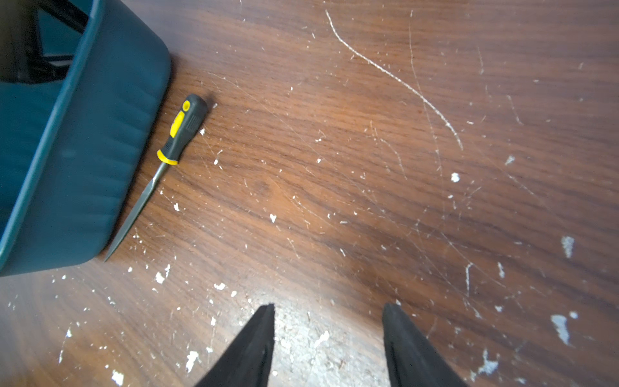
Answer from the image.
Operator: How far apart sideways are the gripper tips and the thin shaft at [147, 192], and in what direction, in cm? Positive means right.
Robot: -17.1
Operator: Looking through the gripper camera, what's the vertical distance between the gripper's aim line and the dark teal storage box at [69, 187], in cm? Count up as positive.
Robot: +1.7
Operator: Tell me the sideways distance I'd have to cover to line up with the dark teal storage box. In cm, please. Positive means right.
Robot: -19.9
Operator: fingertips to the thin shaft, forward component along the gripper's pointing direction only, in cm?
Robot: 12.6
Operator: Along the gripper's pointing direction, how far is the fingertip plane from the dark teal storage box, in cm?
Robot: 9.0
